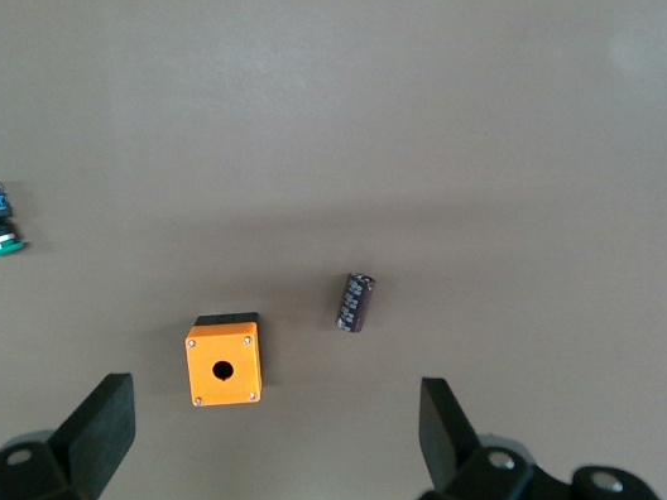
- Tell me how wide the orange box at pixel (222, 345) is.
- The orange box at pixel (222, 345): about 7.4 cm.
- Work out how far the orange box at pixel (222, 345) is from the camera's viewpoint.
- Roughly 50.9 cm.
